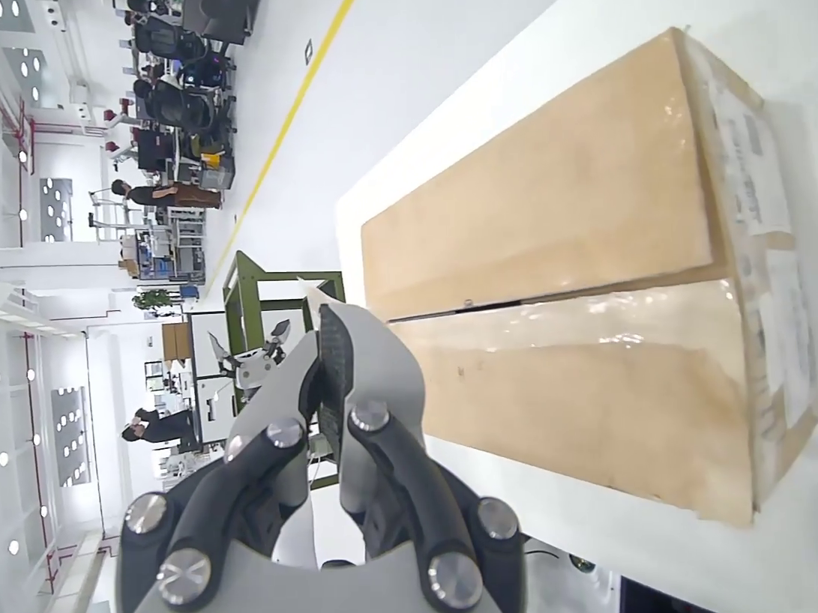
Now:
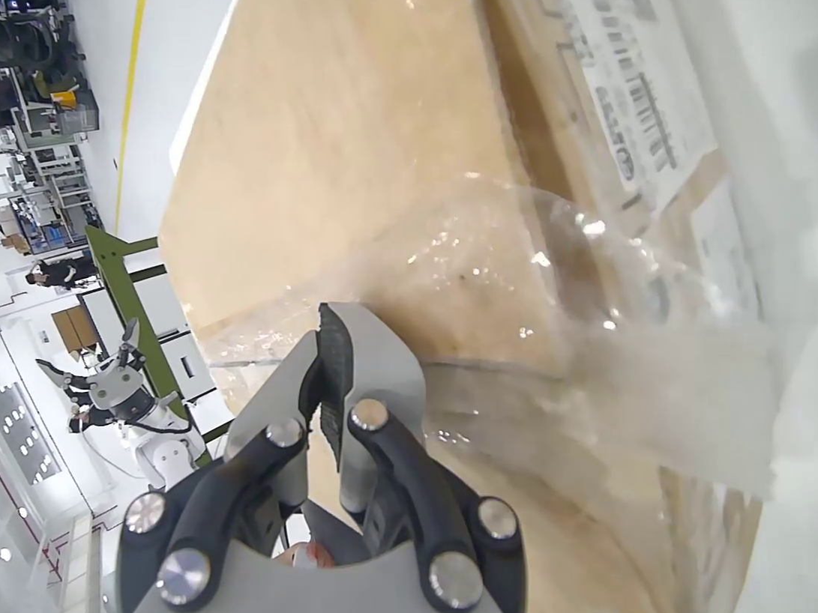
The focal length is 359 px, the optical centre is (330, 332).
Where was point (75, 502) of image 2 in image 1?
[92, 517]
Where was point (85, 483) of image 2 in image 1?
[108, 501]
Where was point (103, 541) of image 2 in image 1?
[103, 567]
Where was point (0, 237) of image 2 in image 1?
[118, 259]
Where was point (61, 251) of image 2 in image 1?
[163, 282]
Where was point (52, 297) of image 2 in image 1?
[140, 320]
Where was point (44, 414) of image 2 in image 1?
[96, 423]
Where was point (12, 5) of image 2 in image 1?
[189, 80]
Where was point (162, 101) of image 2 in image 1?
[294, 175]
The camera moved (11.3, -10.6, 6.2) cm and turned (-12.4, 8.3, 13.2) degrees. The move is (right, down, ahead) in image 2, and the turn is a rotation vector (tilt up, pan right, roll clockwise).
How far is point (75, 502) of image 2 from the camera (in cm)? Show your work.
Same point in image 1: (92, 517)
Lens distortion: small
Without the rotation = (92, 517) rotated by (12.4, -8.3, -13.2) degrees = (81, 494)
Disparity in y = 494 - 502 = -8 px, too small to triangulate
Estimated depth ≈ 584.1 cm
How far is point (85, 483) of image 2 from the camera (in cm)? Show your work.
Same point in image 1: (108, 501)
Lens distortion: small
Without the rotation = (108, 501) rotated by (12.4, -8.3, -13.2) degrees = (92, 476)
Disparity in x = 92 - 85 = 7 px, too small to triangulate
Estimated depth ≈ 578.4 cm
